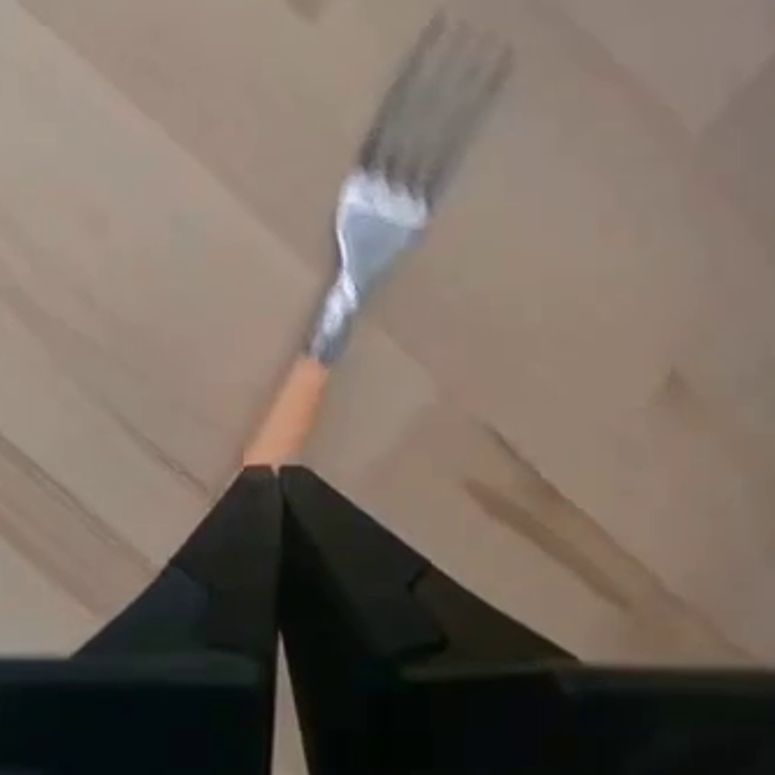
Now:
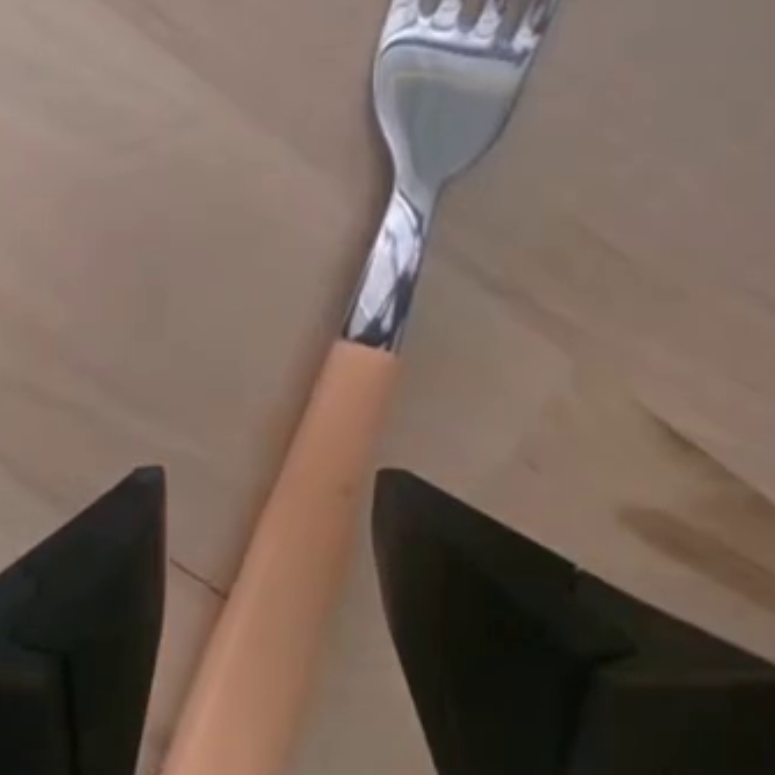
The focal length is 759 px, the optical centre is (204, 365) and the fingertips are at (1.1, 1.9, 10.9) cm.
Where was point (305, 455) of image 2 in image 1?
[274, 419]
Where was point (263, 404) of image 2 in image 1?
[253, 387]
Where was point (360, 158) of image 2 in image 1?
[325, 248]
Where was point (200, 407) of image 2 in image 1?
[217, 384]
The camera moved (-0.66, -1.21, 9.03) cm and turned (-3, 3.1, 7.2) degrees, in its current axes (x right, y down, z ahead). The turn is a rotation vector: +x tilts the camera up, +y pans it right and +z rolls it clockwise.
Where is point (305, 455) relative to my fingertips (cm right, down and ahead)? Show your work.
In image 1: (274, 419)
Lens distortion: small
With the camera's turn undone = (274, 419) rotated by (3, -3.1, -7.2) degrees = (236, 373)
Disparity in y = 373 - 455 = -82 px
Pixels from centre = 373 - 365 = 8 px
Depth = (focal length * move down - pixels from centre * move ahead) / disparity = (759 * (-1.21) - 8 * 9.03) / (-82) = (-918.39 - 72.24) / (-82) = -990.63 / (-82) = 12.1 cm
Right of the camera = (x - centre x) * depth / focal length = (305 - 204) * 12.1 / 759 = 1.6 cm
Down from the camera = (y - centre y) * depth / focal length = (455 - 365) * 12.1 / 759 = 1.4 cm
Offset = (right, down, depth) - fingertips = (1.6, 1.4, 12.1) - (1.1, 1.9, 10.9) = (0.5, -0.5, 1.2) cm
Is that point where the fingertips would close? maybe
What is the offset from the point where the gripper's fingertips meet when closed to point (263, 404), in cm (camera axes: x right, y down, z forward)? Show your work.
In image 1: (253, 387)
Lens distortion: small
With the camera's turn undone = (253, 387) rotated by (3, -3.1, -7.2) degrees = (212, 344)
Disparity in y = 344 - 404 = -60 px
Pixels from centre = 344 - 365 = -21 px
Depth = (focal length * move down - pixels from centre * move ahead) / disparity = (759 * (-1.21) - (-21) * 9.03) / (-60) = (-918.39 - (-189.63)) / (-60) = -728.76 / (-60) = 12.1 cm
Right of the camera = (x - centre x) * depth / focal length = (263 - 204) * 12.1 / 759 = 0.9 cm
Down from the camera = (y - centre y) * depth / focal length = (404 - 365) * 12.1 / 759 = 0.6 cm
Offset = (right, down, depth) - fingertips = (0.9, 0.6, 12.1) - (1.1, 1.9, 10.9) = (-0.2, -1.3, 1.2) cm
Is that point where the fingertips would close? no
